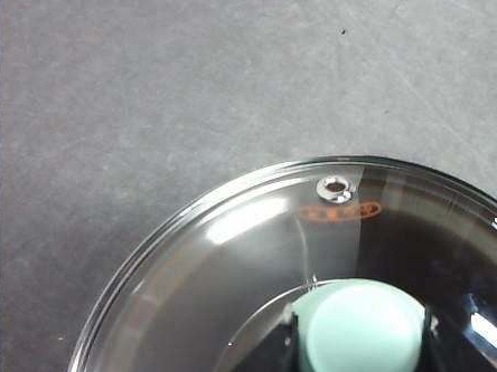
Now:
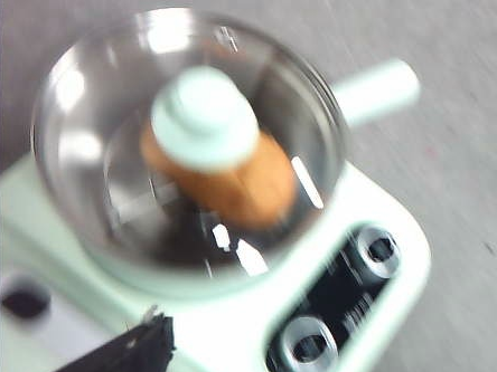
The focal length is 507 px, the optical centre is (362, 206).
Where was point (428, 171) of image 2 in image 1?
out of view
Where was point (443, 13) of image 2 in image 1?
out of view
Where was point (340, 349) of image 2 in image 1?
out of view
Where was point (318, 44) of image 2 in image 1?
[415, 136]
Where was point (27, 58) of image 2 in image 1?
[70, 277]
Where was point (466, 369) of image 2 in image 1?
out of view
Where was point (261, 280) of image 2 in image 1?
out of view
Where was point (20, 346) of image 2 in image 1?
out of view
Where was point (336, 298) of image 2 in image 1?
out of view
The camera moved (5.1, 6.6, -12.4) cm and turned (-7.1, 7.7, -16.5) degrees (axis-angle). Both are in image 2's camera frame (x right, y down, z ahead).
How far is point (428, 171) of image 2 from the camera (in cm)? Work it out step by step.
In image 1: out of view, so can't triangulate
Estimated depth ~ 48.6 cm
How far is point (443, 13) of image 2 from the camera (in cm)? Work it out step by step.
In image 1: out of view, so can't triangulate
Estimated depth ~ 56.1 cm
